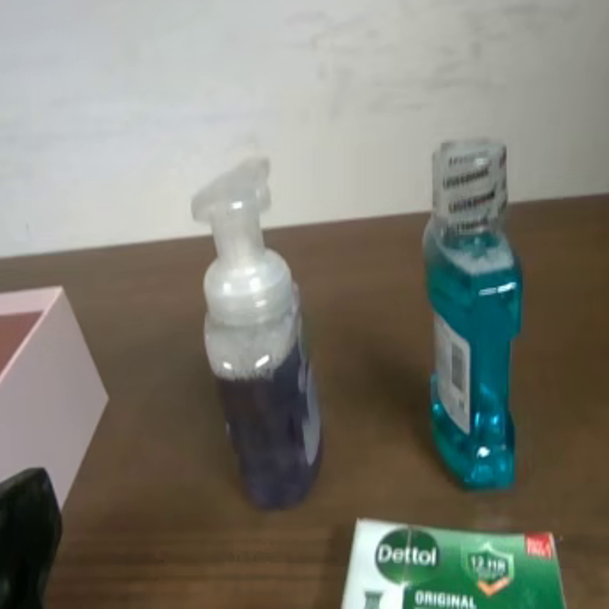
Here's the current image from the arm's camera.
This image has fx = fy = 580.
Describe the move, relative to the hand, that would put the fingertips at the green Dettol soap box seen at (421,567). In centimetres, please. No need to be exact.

4 right; 13 down; 10 forward

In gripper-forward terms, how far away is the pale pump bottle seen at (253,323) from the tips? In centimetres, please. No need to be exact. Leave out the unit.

15

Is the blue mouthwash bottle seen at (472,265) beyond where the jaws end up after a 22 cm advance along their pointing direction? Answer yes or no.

no

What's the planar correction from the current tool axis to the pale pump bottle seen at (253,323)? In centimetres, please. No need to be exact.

4 left; 5 down

